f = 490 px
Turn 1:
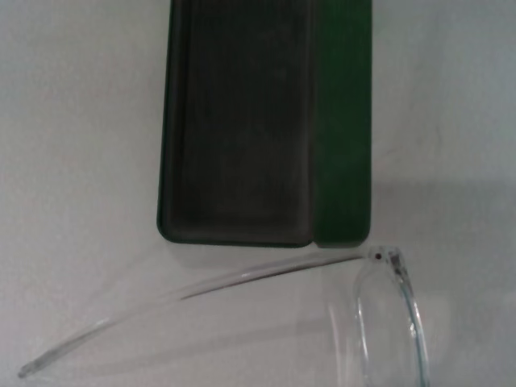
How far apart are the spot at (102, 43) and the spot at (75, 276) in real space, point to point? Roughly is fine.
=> 10 cm
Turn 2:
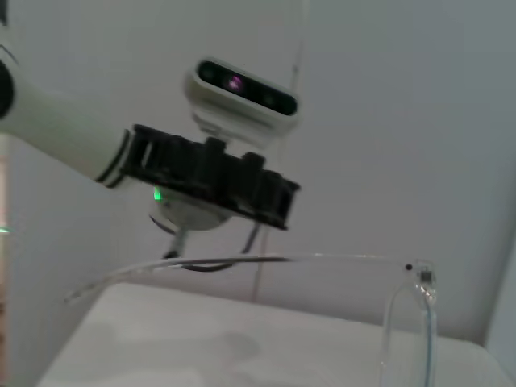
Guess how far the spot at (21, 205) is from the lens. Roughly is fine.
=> 74 cm
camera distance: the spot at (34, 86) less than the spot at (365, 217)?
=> yes
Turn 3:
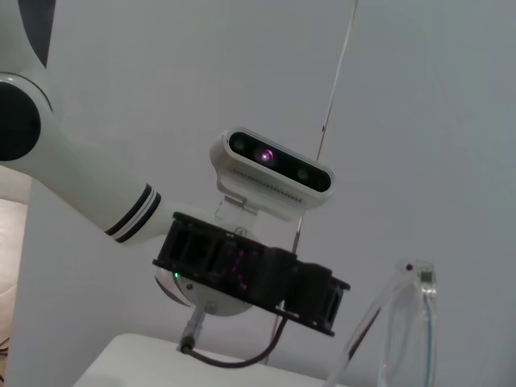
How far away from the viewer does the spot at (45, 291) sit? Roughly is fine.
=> 73 cm
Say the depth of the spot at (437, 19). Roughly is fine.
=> 67 cm
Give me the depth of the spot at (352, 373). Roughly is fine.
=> 78 cm
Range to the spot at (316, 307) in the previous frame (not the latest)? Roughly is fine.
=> 83 cm
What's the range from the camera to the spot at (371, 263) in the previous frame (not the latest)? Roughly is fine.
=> 81 cm
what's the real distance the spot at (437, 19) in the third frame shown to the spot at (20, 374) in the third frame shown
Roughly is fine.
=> 80 cm
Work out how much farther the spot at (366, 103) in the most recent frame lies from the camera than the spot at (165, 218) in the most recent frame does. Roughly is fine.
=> 25 cm
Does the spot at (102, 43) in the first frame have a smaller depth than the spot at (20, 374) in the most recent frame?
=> yes
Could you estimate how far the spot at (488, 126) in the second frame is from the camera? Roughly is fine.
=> 74 cm
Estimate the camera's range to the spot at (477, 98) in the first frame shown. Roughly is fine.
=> 23 cm
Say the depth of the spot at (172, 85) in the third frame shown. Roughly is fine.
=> 70 cm
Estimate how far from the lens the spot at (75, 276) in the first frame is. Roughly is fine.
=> 20 cm
